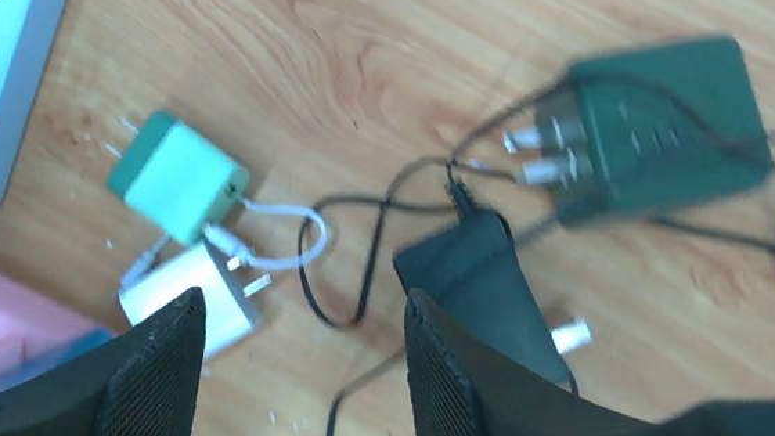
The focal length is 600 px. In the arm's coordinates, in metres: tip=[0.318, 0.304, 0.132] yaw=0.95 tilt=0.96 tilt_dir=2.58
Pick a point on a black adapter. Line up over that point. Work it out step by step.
Black adapter: at (461, 265)
Where the gripper would land: (337, 291)
Offset right in the picture ≈ 0.050 m
Offset up in the picture ≈ 0.010 m
Picture right, in the arm's axes = (cos(yaw), sin(yaw)) = (cos(0.95), sin(0.95)) = (0.582, 0.813)
Picture up, in the arm's axes = (-sin(yaw), cos(yaw)) = (-0.813, 0.582)
Move = offset right × picture right + offset up × picture up = 0.050 × (0.582, 0.813) + 0.010 × (-0.813, 0.582) = (0.021, 0.046) m
Goal = tip + move = (0.318, 0.304) + (0.021, 0.046) = (0.339, 0.350) m
Length of the move = √(0.021² + 0.046²) = 0.051 m
Lined up already (within 0.02 m)? 0.051 ≥ 0.02, so no
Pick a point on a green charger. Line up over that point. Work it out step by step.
Green charger: at (176, 179)
Where the gripper would land: (337, 291)
Offset right in the picture ≈ -0.063 m
Offset up in the picture ≈ 0.045 m
Picture right, in the arm's axes = (cos(yaw), sin(yaw)) = (cos(0.95), sin(0.95)) = (0.582, 0.813)
Picture up, in the arm's axes = (-sin(yaw), cos(yaw)) = (-0.813, 0.582)
Move = offset right × picture right + offset up × picture up = -0.063 × (0.582, 0.813) + 0.045 × (-0.813, 0.582) = (-0.073, -0.025) m
Goal = tip + move = (0.318, 0.304) + (-0.073, -0.025) = (0.245, 0.279) m
Length of the move = √((-0.073)² + (-0.025)²) = 0.077 m
Lined up already (within 0.02 m)? 0.077 ≥ 0.02, so no
